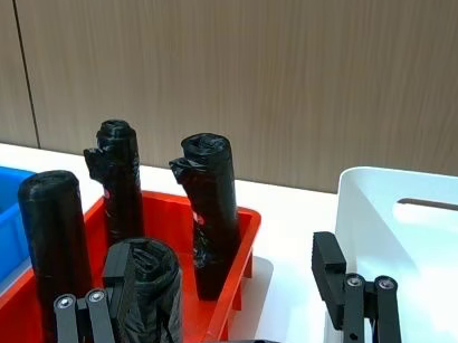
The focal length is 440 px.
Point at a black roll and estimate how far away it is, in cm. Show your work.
Position in the image: (49, 196)
Edge pixels: (32, 265), (87, 257)
Span in the image = sqrt((87 - 32)**2 + (265 - 257)**2) = 56 px
Actual span ~ 4.2 cm
Depth = focal length * actual span / span in the image = 440 * 4.2 / 56 = 33.0 cm
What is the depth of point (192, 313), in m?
0.41
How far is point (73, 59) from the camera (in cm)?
67.2
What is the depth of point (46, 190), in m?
0.32
